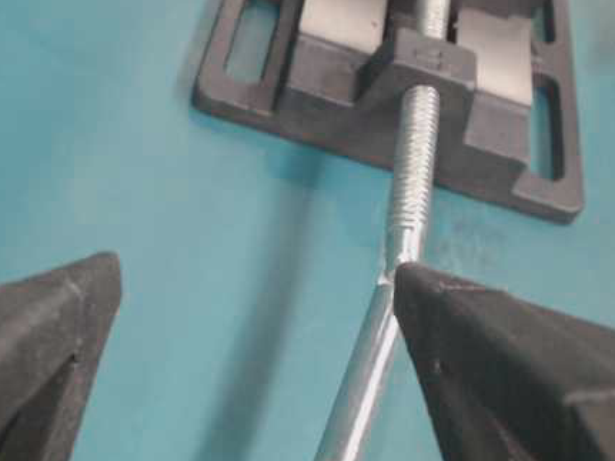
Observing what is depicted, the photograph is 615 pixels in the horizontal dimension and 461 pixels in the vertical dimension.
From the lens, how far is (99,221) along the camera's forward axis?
0.308 m

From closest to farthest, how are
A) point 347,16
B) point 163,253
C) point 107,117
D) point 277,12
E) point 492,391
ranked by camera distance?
point 492,391 → point 163,253 → point 107,117 → point 347,16 → point 277,12

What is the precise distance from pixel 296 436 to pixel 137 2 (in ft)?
0.662

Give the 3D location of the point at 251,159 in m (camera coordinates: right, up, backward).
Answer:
(-0.021, 0.027, -0.349)

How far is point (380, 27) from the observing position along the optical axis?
1.238ft

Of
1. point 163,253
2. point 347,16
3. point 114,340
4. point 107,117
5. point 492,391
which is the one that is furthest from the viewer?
point 347,16

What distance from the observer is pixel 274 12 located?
41.2 cm

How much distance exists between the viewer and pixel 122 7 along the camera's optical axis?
0.378m

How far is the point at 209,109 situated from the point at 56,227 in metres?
0.083

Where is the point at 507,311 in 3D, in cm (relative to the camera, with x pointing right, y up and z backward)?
(2.5, -1.0, -11.6)

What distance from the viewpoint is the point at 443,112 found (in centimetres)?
34.2

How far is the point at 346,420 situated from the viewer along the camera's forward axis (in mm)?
247

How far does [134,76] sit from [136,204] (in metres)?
0.065

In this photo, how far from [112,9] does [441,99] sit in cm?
14.3

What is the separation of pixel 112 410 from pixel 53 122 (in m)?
0.117

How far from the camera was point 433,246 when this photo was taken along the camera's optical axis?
35.1cm

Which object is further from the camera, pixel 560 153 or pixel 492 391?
pixel 560 153

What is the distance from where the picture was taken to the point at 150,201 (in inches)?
12.63

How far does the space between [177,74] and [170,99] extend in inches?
0.57

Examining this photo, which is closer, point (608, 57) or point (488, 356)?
point (488, 356)

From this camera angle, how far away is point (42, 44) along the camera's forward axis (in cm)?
35.0

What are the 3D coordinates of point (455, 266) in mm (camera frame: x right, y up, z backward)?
(56, -13, -348)

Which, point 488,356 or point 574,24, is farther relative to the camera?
point 574,24
